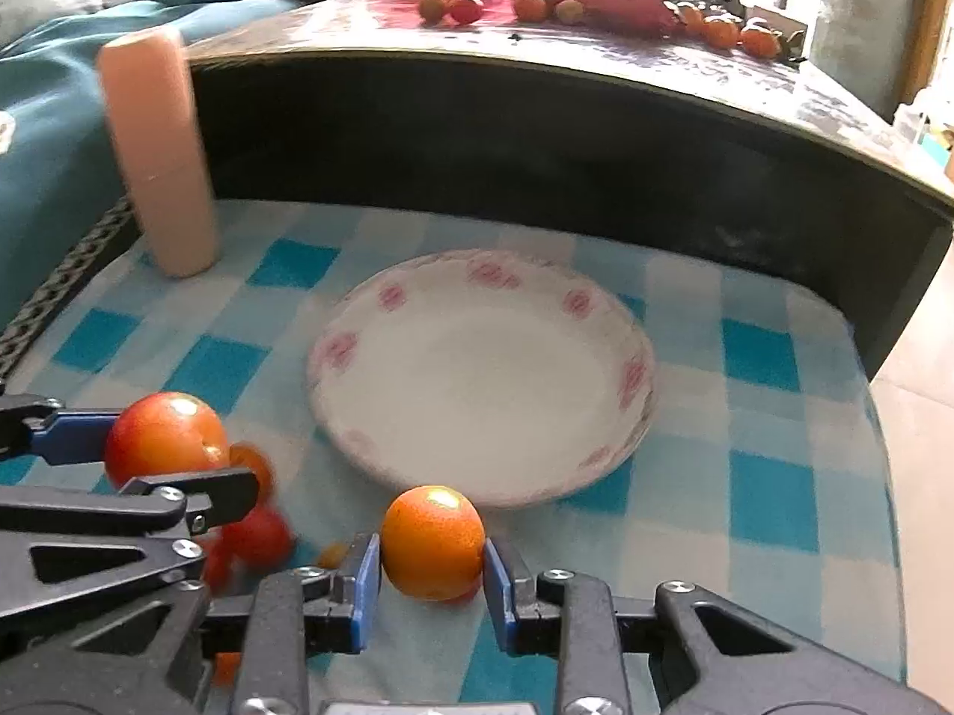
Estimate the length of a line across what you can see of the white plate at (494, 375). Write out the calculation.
Physical size ≈ 17.3 cm
Opposite edges: (315, 343), (652, 408)
Size in the image = √((652 − 315)² + (408 − 343)²) = 343 px
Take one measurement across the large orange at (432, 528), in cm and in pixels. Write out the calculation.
Physical size ≈ 2.9 cm
Opposite edges: (432, 486), (432, 600)
Size in the image = 600 − 486 = 114 px
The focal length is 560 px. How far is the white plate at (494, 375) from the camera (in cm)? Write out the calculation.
Distance from the camera = focal length × physical size ÷ size in the image = 560 × 17.3 ÷ 343 = 28.2 cm
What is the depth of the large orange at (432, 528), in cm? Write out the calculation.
Distance from the camera = focal length × physical size ÷ size in the image = 560 × 2.9 ÷ 114 = 14.2 cm
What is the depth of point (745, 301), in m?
0.337
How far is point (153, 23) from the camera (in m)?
0.514
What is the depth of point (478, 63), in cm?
29.2
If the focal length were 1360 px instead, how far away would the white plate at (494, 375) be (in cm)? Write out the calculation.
Distance from the camera = focal length × physical size ÷ size in the image = 1360 × 17.3 ÷ 343 = 68.6 cm
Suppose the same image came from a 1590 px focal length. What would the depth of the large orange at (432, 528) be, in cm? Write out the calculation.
Distance from the camera = focal length × physical size ÷ size in the image = 1590 × 2.9 ÷ 114 = 40.4 cm
